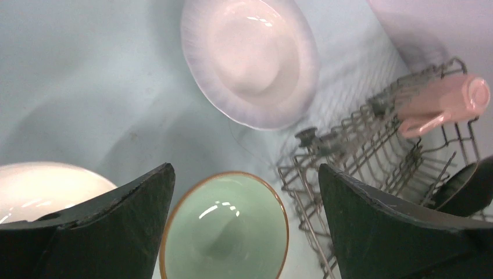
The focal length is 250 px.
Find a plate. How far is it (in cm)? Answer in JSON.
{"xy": [249, 46], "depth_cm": 31.3}
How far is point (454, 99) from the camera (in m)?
0.376
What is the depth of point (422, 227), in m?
0.061
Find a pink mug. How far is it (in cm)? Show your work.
Position in the image: (452, 100)
Edge pixels: (434, 80), (448, 122)
Span in the image = sqrt((448 - 434)^2 + (122 - 80)^2) = 44 px
True span ≈ 7.2 cm
Distance = focal length * true span / span in the image = 250 * 7.2 / 44 = 40.9 cm
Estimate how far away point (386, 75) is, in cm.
48.7
